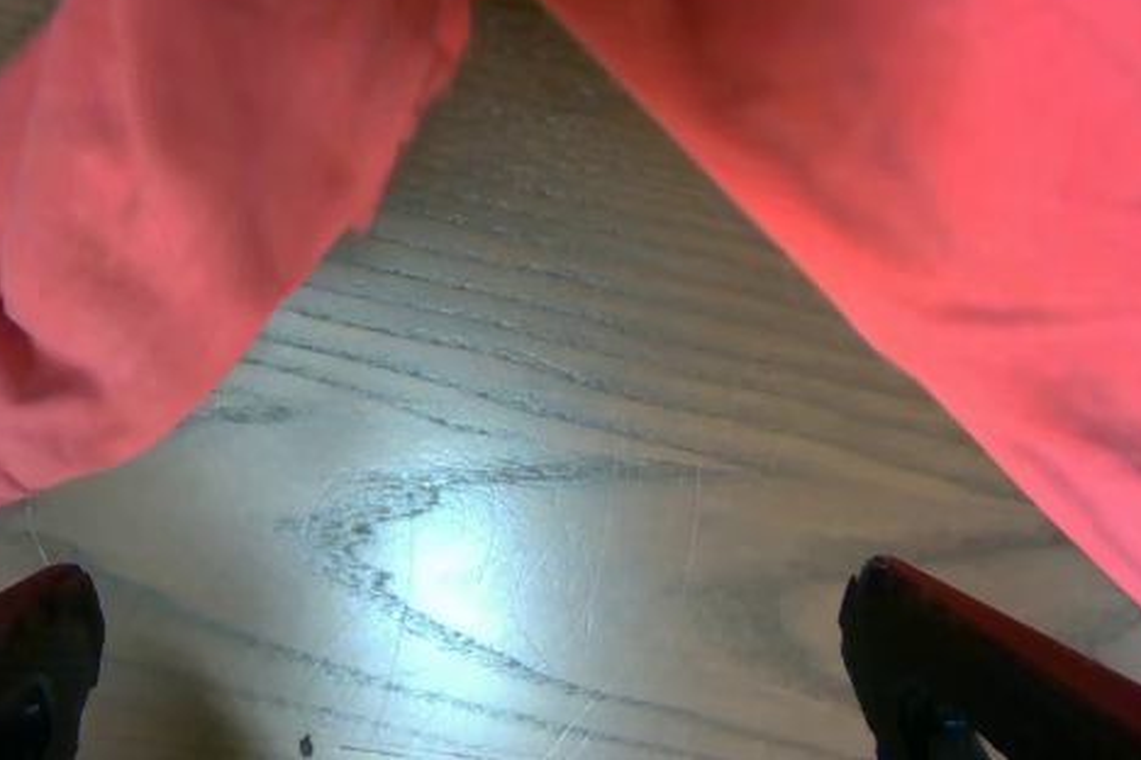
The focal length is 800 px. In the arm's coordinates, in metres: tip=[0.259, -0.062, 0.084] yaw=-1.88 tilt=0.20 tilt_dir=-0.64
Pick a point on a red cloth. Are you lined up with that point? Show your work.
Red cloth: pixel (937, 62)
Going straight down, the gripper lands at: (444, 357)
Offset right in the picture ≈ 0.108 m
Offset up in the picture ≈ 0.068 m
Picture right, in the arm's axes = (cos(yaw), sin(yaw)) = (cos(-1.88), sin(-1.88)) = (-0.304, -0.953)
Picture up, in the arm's axes = (-sin(yaw), cos(yaw)) = (0.953, -0.304)
Move = offset right * picture right + offset up * picture up = 0.108 * (-0.304, -0.953) + 0.068 * (0.953, -0.304) = (0.032, -0.124) m
New position = tip + move = (0.259, -0.062) + (0.032, -0.124) = (0.291, -0.186) m
Distance to move = sqrt(0.032^2 + (-0.124)^2) = 0.128 m
Lined up (within 0.02 m)? 0.128 >= 0.02, so no
